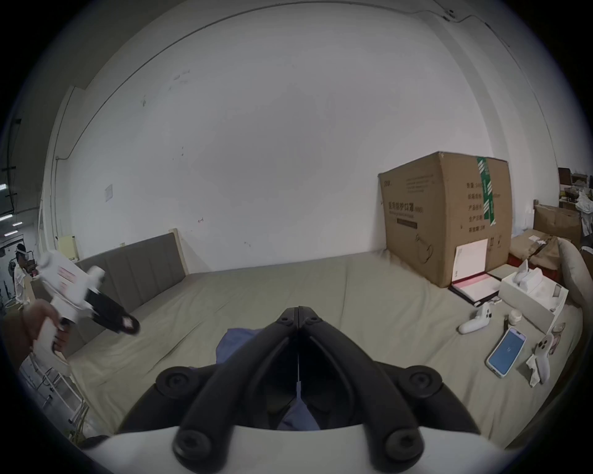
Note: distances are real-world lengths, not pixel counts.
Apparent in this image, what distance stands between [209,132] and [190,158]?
9.56 inches

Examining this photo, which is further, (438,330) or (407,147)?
(407,147)

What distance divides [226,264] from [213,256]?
0.124m

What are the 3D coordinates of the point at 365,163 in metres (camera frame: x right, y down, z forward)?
(0.441, -0.470, 1.003)

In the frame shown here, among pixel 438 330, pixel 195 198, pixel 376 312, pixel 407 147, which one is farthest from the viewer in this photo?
pixel 195 198

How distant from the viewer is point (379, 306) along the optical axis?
51.0 centimetres

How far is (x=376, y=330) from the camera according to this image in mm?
407

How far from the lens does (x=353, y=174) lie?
1025mm

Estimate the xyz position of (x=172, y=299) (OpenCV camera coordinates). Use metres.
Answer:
(-0.688, 0.344, 0.773)

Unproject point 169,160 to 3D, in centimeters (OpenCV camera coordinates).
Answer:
(-103.1, -62.3, 108.6)

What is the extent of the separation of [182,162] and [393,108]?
5.273ft

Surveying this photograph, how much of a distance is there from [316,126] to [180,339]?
129.6cm

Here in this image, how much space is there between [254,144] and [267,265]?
32.25 inches

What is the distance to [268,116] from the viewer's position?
98.6cm

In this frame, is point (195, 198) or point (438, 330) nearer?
point (438, 330)

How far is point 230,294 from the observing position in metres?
0.788

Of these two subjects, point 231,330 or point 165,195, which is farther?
point 165,195

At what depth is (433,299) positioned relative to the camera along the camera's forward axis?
45.2 centimetres

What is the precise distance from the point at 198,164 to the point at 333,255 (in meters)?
1.158

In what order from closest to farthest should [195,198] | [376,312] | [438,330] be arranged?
1. [438,330]
2. [376,312]
3. [195,198]

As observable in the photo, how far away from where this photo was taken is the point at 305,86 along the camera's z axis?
3.023 ft

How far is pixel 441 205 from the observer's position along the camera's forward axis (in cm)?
46.7

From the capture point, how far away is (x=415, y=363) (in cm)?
26.1
